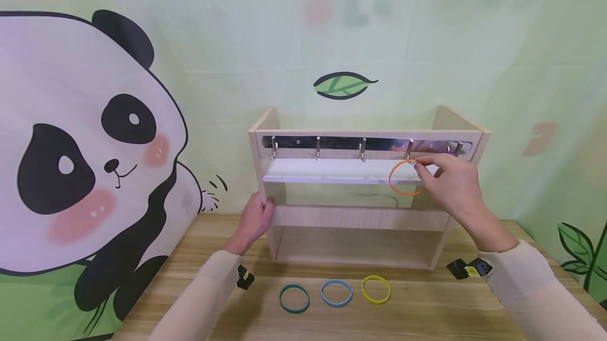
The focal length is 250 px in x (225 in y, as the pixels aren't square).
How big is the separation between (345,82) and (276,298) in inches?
21.92

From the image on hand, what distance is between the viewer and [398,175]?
1.542 feet

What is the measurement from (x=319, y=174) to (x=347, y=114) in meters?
0.203

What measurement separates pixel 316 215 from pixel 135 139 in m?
0.420

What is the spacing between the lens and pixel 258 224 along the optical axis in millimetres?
490

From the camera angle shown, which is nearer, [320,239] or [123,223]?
[123,223]

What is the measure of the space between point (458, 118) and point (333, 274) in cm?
47.3

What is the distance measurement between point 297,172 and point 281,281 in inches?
12.03

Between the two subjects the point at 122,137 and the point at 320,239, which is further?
the point at 320,239

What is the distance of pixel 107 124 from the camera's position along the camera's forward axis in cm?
44.7

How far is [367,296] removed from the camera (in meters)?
0.545

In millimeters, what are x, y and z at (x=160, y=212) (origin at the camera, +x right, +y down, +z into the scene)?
(-363, 115, 607)

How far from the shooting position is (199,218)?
2.656 feet

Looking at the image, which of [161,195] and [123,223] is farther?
[161,195]

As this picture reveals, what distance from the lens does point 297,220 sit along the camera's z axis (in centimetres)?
54.9

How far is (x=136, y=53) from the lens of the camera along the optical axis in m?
0.499

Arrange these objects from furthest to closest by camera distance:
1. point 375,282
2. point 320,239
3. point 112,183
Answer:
point 320,239
point 375,282
point 112,183

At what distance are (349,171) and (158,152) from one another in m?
0.453

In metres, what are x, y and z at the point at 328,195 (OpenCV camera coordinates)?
(0.066, 0.089, 0.777)

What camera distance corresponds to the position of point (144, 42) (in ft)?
1.636

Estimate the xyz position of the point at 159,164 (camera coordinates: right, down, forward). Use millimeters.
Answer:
(-357, -17, 591)

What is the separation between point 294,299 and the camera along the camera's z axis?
53.9cm

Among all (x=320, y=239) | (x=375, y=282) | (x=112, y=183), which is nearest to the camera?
(x=112, y=183)
